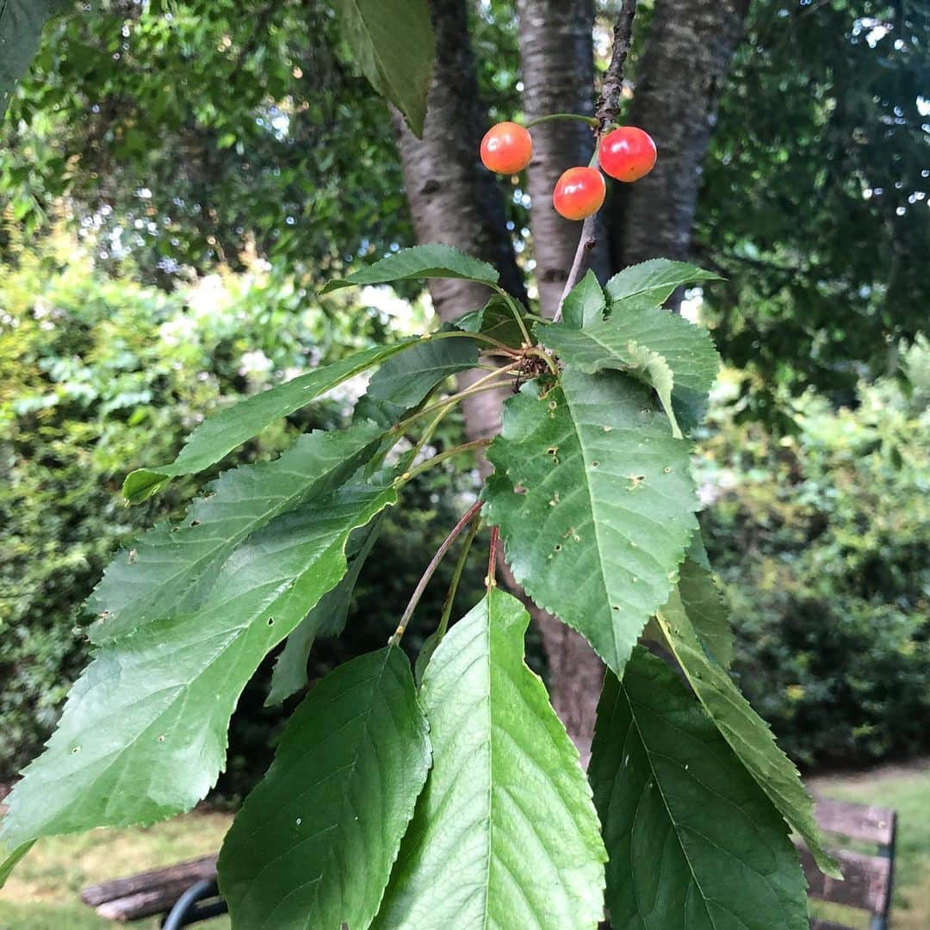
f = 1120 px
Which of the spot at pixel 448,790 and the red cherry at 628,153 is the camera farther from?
the red cherry at 628,153

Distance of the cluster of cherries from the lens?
around 33.9 centimetres

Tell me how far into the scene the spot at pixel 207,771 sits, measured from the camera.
around 24.4 centimetres

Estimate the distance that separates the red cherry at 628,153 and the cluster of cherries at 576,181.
around 1.8 centimetres

